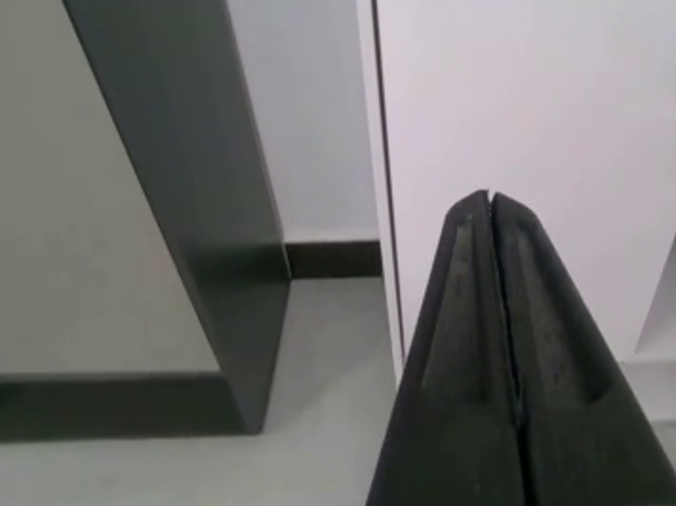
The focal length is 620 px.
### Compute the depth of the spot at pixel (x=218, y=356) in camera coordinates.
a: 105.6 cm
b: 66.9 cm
b

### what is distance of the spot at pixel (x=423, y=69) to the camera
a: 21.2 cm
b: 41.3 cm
b

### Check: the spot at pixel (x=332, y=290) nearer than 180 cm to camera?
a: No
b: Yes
b

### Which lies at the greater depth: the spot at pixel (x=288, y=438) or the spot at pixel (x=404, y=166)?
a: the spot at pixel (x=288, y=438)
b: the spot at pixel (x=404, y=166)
a

